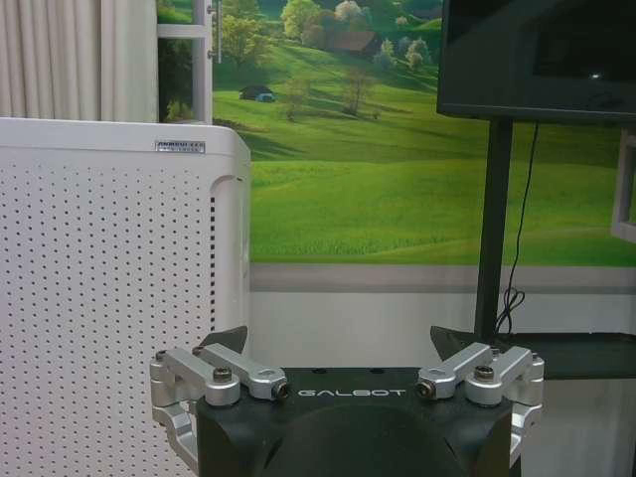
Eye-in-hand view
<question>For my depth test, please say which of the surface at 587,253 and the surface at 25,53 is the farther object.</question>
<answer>The surface at 587,253 lies farther out.</answer>
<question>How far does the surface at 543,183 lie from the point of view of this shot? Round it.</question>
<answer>1.13 metres.</answer>
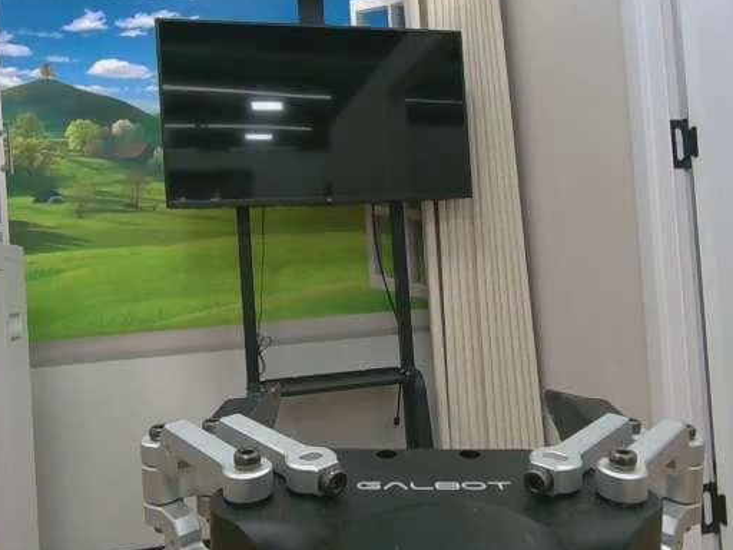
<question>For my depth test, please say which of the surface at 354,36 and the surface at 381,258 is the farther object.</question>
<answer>The surface at 381,258 lies farther out.</answer>
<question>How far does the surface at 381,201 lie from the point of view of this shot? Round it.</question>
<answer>1.80 metres.</answer>
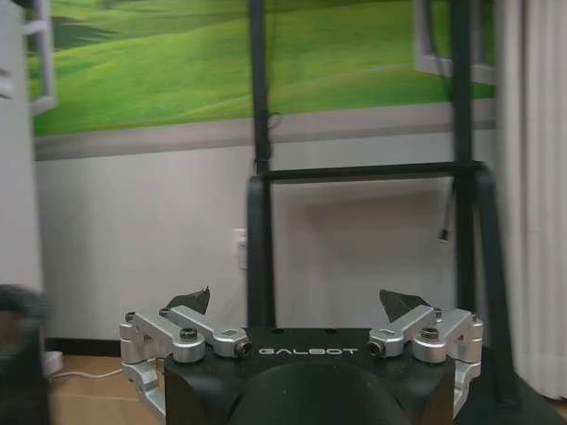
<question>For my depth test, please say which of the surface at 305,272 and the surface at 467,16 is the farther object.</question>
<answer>The surface at 305,272 lies farther out.</answer>
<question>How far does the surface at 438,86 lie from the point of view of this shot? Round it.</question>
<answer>1.02 metres.</answer>
